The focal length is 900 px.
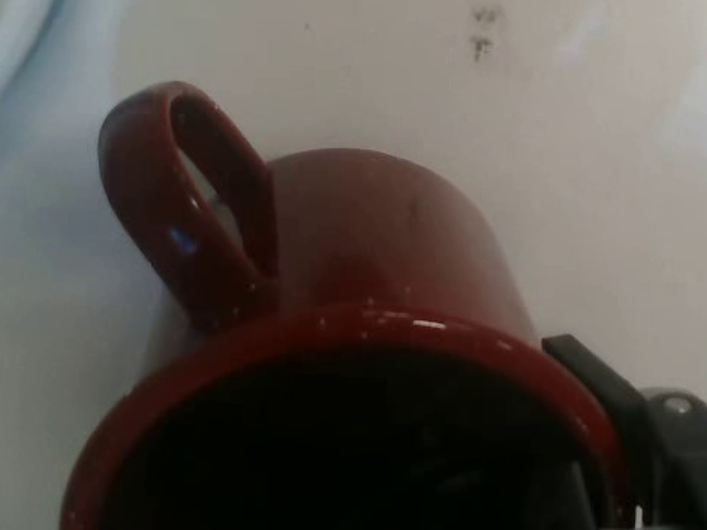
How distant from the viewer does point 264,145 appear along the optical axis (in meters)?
0.250

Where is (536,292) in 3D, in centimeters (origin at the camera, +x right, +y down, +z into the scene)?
(5.2, 0.8, 25.4)

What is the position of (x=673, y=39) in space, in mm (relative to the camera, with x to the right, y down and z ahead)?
(84, -60, 236)

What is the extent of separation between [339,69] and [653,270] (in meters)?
0.103

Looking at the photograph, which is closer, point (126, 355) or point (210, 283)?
point (210, 283)

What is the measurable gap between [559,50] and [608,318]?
7.6 cm

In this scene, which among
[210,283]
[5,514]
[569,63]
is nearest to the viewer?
[210,283]

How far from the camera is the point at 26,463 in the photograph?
27.7 centimetres

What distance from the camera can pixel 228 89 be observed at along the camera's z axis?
0.248m

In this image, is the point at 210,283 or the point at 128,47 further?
the point at 128,47

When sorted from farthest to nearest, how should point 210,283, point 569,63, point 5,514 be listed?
1. point 5,514
2. point 569,63
3. point 210,283

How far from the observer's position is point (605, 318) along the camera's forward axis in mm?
255

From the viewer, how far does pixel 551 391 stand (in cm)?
13.1

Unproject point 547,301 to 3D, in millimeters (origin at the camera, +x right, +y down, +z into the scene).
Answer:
(55, 10, 255)

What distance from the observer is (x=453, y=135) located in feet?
0.807

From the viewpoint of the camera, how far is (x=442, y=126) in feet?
0.806

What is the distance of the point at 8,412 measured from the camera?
0.274 meters

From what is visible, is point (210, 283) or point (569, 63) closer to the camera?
point (210, 283)

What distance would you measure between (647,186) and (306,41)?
3.98 inches

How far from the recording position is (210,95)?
0.249 m

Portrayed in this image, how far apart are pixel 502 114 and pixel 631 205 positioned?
44 millimetres

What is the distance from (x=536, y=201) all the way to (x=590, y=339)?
4.3 centimetres

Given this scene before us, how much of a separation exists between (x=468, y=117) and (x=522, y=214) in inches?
1.22
